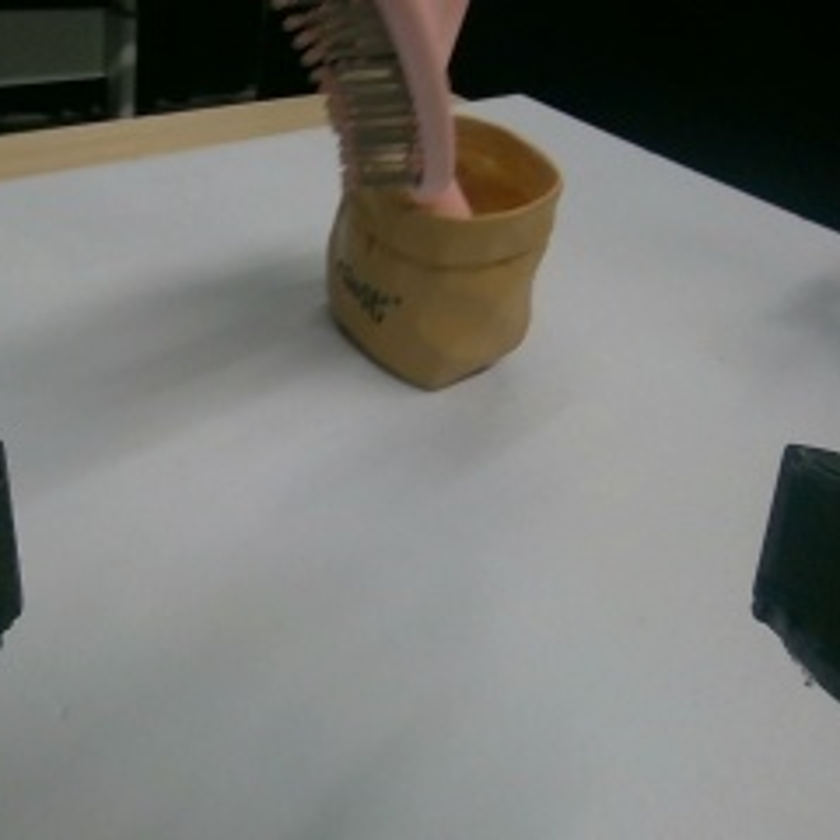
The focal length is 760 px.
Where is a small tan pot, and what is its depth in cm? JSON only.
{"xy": [428, 271], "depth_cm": 26.7}
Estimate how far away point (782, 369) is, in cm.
36.7
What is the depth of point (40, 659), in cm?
18.4
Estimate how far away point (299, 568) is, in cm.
22.0
